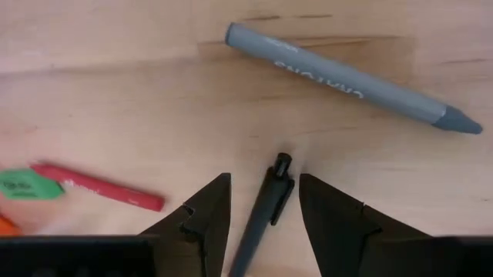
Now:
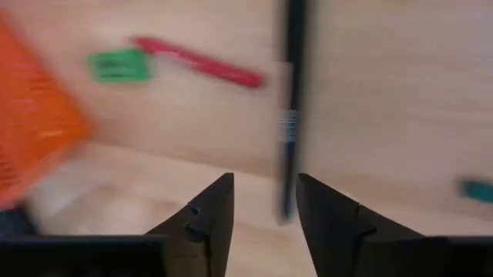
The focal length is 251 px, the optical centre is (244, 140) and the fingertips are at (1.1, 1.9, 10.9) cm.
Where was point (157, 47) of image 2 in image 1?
[58, 173]
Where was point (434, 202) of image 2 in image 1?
out of view
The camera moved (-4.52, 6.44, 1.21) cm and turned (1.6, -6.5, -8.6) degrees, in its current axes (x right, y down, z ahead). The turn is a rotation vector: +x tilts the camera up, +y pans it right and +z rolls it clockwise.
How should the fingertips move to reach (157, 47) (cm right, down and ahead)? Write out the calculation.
Same point in image 1: (58, 173)
Lens distortion: small
With the camera's turn undone = (58, 173) rotated by (-1.6, 6.5, 8.6) degrees = (95, 153)
Disparity in y = 153 - 47 = 106 px
Pixels from centre = 153 - 140 = 13 px
Depth = (focal length · move down - pixels from centre · move ahead) / disparity = (251 · 6.44 - 13 · 1.21) / 106 = (1616.44 - 15.73) / 106 = 1600.71 / 106 = 15.1 cm
Right of the camera = (x - centre x) · depth / focal length = (157 - 244) · 15.1 / 251 = -5.2 cm
Down from the camera = (y - centre y) · depth / focal length = (47 - 140) · 15.1 / 251 = -5.6 cm
From the fingertips = (right, down, depth) - fingertips = (-5.2, -5.6, 15.1) - (1.1, 1.9, 10.9) = (-6.3, -7.5, 4.2) cm
If I closed now, would that point be between the fingertips? no
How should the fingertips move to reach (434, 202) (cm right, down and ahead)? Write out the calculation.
Same point in image 1: out of view, so can't triangulate
Depth ≈ 12.4 cm
Right of the camera = (x - centre x) · depth / focal length = (434 - 244) · 12.4 / 251 = 9.4 cm
Down from the camera = (y - centre y) · depth / focal length = (202 - 140) · 12.4 / 251 = 3.1 cm
From the fingertips = (right, down, depth) - fingertips = (9.4, 3.1, 12.4) - (1.1, 1.9, 10.9) = (8.3, 1.2, 1.5) cm
If I closed now, would that point be between the fingertips? no
